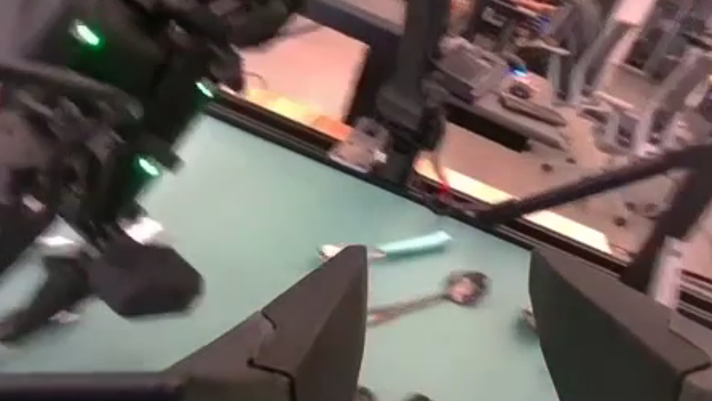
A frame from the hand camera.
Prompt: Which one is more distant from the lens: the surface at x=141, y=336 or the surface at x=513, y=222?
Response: the surface at x=513, y=222

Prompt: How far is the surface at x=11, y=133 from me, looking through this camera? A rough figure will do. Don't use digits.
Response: two hundred seventy-two millimetres

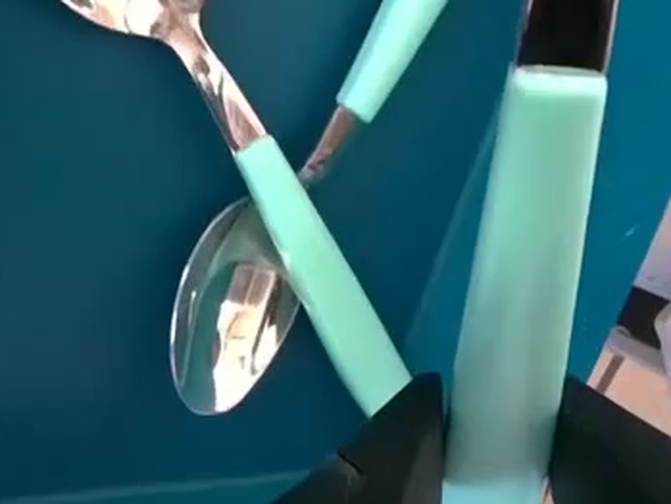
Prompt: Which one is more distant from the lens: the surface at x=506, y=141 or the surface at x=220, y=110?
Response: the surface at x=220, y=110

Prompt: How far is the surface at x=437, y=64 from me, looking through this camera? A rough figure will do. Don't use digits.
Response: one hundred eighty-four millimetres

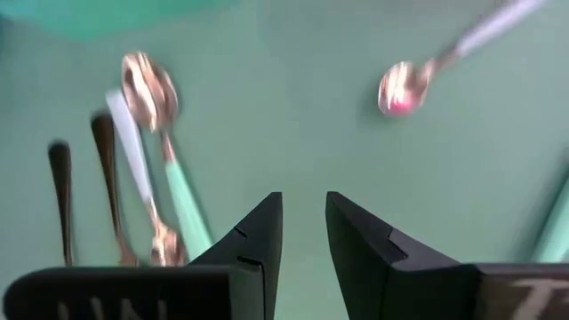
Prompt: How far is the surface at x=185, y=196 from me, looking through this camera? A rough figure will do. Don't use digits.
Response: two hundred eighteen millimetres

